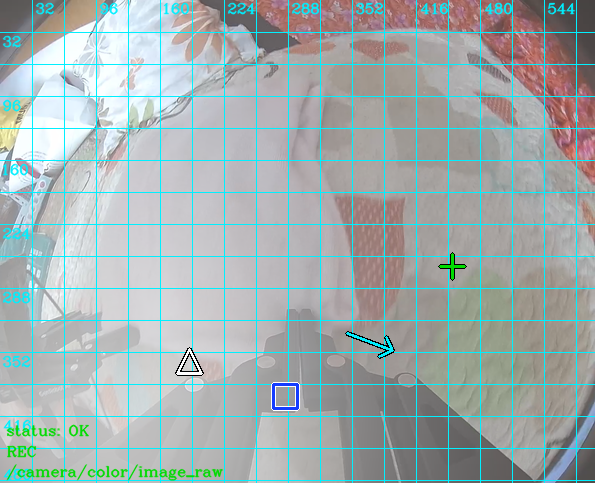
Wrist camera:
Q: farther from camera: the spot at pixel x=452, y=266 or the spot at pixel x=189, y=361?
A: spot at pixel x=189, y=361
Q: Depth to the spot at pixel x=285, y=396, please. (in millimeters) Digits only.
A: 64
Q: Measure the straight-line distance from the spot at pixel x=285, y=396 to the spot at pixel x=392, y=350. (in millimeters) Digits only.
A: 74
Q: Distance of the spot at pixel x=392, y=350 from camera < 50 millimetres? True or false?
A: false
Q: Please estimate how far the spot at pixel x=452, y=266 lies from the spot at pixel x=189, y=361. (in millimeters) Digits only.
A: 191
